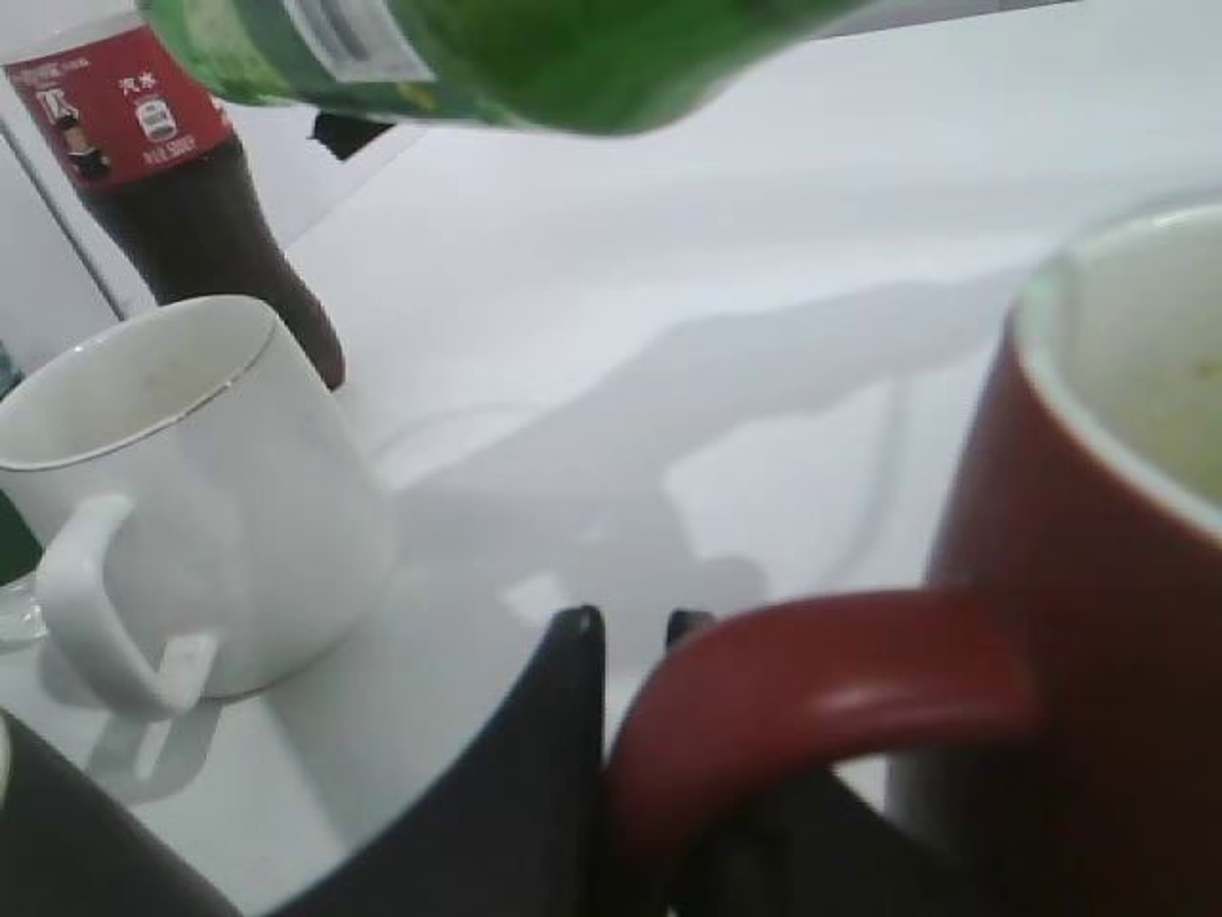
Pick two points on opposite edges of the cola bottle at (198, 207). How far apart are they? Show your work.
Actual span: about 5.4 cm
Edges: (124, 254), (251, 176)
Apparent span = sqrt((251 - 124)^2 + (254 - 176)^2) = 149 px
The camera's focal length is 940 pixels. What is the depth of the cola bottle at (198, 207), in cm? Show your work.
Distance from the camera = focal length * actual span / apparent span = 940 * 5.4 / 149 = 34.1 cm
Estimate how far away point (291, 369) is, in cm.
26.0
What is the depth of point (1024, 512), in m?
0.069
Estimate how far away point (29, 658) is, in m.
0.309
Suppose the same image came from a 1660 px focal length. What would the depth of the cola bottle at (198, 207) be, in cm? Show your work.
Distance from the camera = focal length * actual span / apparent span = 1660 * 5.4 / 149 = 60.2 cm
